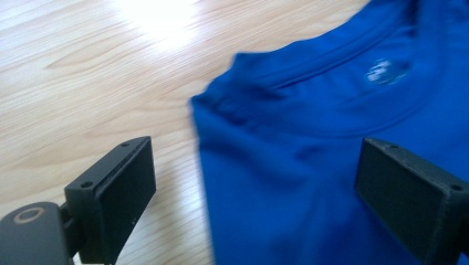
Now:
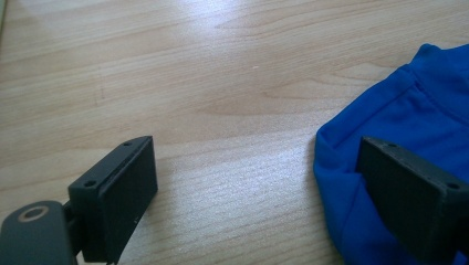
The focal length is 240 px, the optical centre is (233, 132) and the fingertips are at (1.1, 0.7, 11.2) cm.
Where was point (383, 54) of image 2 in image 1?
[214, 67]
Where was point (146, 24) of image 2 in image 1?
out of view
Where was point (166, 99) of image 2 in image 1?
out of view
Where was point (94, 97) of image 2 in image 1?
out of view
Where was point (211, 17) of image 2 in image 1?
[44, 56]
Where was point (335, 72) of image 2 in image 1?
[164, 95]
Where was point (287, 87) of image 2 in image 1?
[111, 123]
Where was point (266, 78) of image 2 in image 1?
[91, 117]
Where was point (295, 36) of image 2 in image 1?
[128, 64]
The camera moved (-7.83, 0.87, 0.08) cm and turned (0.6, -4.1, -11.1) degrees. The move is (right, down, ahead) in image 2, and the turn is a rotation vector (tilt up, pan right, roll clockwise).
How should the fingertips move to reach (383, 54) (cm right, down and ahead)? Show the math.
Match in image 1: (214, 67)
Lens distortion: small
Without the rotation = (214, 67) rotated by (-0.6, 4.1, 11.1) degrees = (244, 69)
Disparity in x = 244 − 383 = -139 px
Pixels from centre = 244 − 233 = 11 px
Depth = (focal length × move right − pixels from centre × move ahead) / disparity = (240 × (-7.83) − 11 × 0.08) / (-139) = (-1879.2 − 0.88) / (-139) = -1880.08 / (-139) = 13.5 cm
Right of the camera = (x − centre x) × depth / focal length = (383 − 233) × 13.5 / 240 = 8.4 cm
Down from the camera = (y − centre y) × depth / focal length = (54 − 132) × 13.5 / 240 = -4.4 cm
From the fingertips = (right, down, depth) − fingertips = (8.4, -4.4, 13.5) − (1.1, 0.7, 11.2) = (7.3, -5.1, 2.3) cm
Is that point where the fingertips would close? no
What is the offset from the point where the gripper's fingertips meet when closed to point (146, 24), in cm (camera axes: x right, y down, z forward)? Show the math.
Match in image 1: out of view, so can't triangulate
Depth ≈ 14.5 cm
Right of the camera = (x − centre x) × depth / focal length = (146 − 233) × 14.5 / 240 = -5.3 cm
Down from the camera = (y − centre y) × depth / focal length = (24 − 132) × 14.5 / 240 = -6.5 cm
From the fingertips = (right, down, depth) − fingertips = (-5.3, -6.5, 14.5) − (1.1, 0.7, 11.2) = (-6.4, -7.2, 3.3) cm
Is that point where the fingertips would close? no
